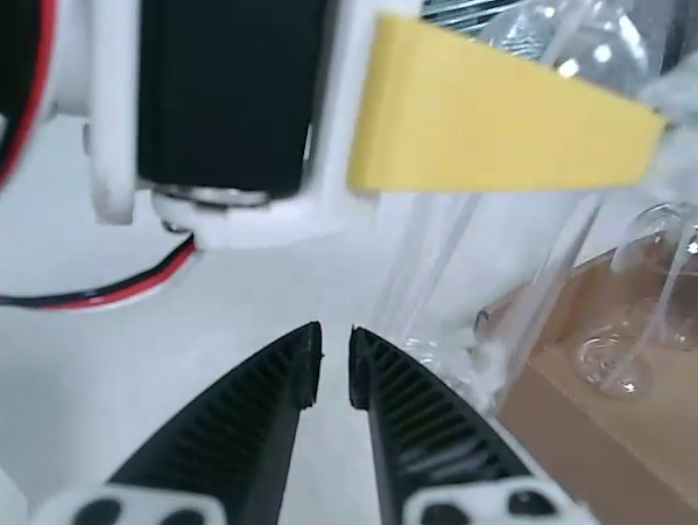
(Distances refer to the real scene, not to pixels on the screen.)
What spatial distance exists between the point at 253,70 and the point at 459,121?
0.036m

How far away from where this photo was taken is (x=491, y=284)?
360 millimetres

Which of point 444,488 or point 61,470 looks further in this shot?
point 61,470

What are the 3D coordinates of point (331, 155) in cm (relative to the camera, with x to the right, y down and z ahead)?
(-0.3, -1.7, 8.6)

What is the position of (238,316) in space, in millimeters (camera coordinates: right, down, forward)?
(-65, 32, 308)

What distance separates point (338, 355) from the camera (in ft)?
0.948

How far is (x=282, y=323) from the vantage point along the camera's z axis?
306mm

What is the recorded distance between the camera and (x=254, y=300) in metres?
0.320

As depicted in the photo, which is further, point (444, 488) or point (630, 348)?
point (630, 348)

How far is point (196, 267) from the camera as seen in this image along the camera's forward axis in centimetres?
34.1

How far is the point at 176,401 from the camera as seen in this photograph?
26.0 cm

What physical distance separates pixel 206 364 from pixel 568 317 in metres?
0.207

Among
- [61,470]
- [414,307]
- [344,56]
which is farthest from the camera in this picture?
[414,307]

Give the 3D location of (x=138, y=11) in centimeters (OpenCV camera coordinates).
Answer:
(-2.8, -3.4, 7.1)

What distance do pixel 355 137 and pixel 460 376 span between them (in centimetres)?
22.9

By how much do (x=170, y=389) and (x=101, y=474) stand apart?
50 mm

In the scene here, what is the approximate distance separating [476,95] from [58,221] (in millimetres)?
355

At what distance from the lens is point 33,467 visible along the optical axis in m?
0.229

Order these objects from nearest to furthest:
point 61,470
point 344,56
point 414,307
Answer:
point 344,56
point 61,470
point 414,307

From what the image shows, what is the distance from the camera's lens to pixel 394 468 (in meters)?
0.088

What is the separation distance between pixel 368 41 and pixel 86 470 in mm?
226

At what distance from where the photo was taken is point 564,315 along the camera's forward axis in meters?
0.307

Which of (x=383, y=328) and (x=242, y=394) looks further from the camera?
(x=383, y=328)
